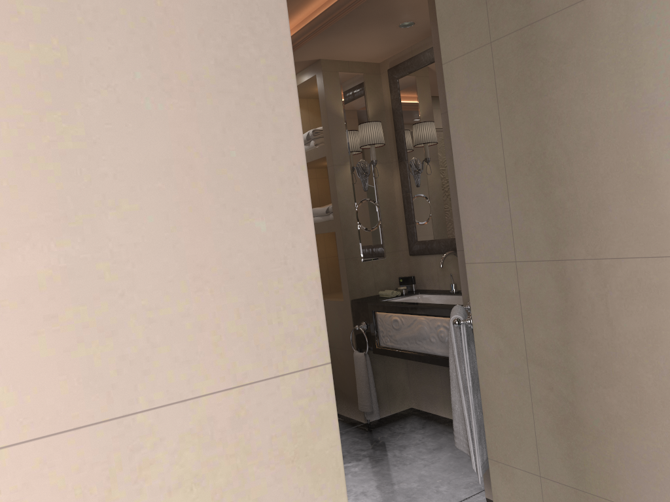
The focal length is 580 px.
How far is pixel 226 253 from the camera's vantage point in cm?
58

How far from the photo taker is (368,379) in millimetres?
3749

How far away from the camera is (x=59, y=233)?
1.64ft

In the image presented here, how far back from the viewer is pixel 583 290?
59.2 inches

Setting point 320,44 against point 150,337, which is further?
point 320,44

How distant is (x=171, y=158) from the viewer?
21.8 inches

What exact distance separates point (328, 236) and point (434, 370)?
1398mm

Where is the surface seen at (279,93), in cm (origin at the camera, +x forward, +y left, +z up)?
(62, 6, 17)

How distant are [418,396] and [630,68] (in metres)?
3.14

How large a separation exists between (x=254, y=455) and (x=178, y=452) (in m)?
0.08

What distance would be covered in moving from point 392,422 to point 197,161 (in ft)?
11.9

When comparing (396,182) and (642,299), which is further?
(396,182)

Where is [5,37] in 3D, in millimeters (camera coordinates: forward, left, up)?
(484, 275, 178)

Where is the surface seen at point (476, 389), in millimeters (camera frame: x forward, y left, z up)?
(2264, -553, -543)

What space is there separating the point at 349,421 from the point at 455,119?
109 inches

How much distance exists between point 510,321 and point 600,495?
1.67ft

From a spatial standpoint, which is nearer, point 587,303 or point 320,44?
point 587,303

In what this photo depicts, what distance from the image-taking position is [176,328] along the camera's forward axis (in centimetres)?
55

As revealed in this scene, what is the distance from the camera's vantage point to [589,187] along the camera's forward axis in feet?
4.77

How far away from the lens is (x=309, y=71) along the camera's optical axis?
13.3 feet

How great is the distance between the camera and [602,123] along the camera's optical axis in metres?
1.40

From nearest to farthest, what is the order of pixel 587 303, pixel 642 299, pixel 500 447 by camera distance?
1. pixel 642 299
2. pixel 587 303
3. pixel 500 447

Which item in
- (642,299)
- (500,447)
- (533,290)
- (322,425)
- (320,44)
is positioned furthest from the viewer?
(320,44)
